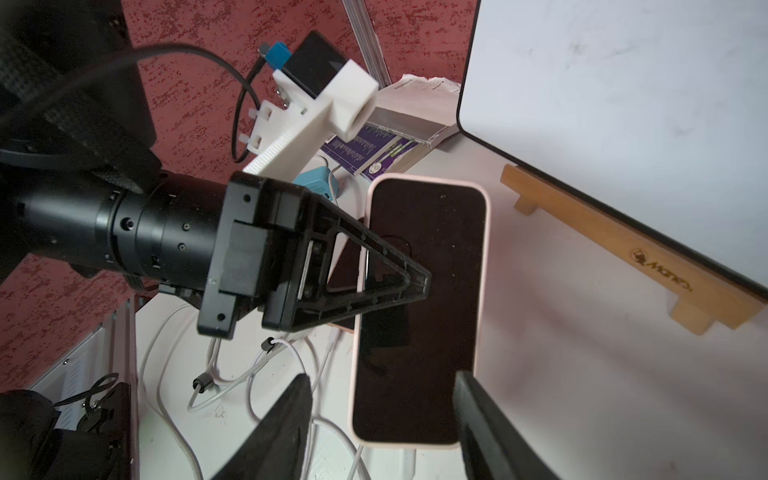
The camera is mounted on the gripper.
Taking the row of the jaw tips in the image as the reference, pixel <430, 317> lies above it.
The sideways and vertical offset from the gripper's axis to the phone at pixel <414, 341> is 20 mm right and 36 mm down.
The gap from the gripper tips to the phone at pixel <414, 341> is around 69 mm.
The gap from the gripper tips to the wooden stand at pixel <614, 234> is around 211 mm.
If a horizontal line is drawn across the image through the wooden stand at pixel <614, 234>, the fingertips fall below it.
